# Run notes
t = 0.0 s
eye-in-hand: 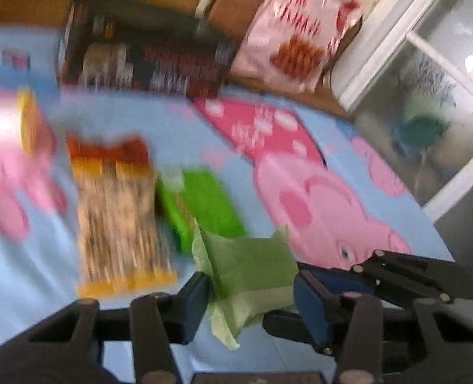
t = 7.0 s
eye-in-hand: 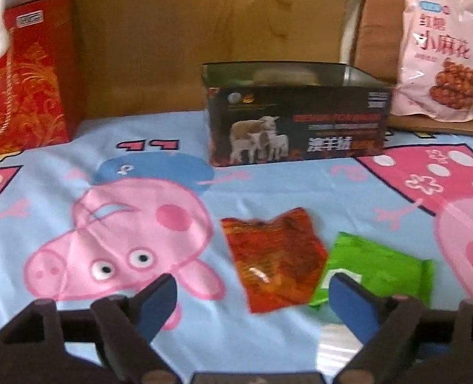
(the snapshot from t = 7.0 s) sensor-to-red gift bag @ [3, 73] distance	13 inches
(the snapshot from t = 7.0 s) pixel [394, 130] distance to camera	17 inches
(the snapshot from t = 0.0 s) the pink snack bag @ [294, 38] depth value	20 inches
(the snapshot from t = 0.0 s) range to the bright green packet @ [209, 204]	10 inches
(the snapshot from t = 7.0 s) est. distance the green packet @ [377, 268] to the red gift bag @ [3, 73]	18 inches
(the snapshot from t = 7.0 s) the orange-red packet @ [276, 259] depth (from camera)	9 inches
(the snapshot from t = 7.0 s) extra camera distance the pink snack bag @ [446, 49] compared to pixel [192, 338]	8 inches
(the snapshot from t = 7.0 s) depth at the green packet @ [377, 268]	8 inches
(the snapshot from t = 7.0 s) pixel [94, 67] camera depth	18 inches
